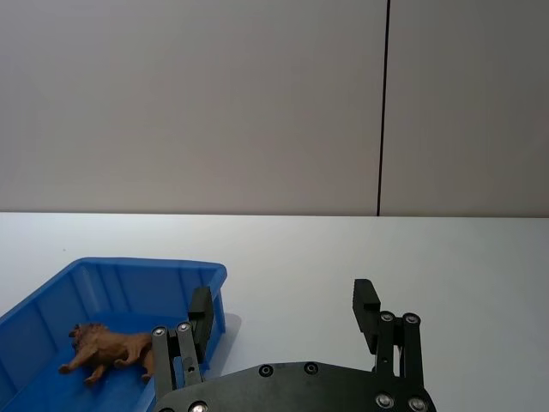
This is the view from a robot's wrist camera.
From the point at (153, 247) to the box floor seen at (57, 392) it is 259 mm.
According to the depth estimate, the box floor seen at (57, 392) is 299 mm from the camera.
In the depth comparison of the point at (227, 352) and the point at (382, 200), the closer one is the point at (227, 352).
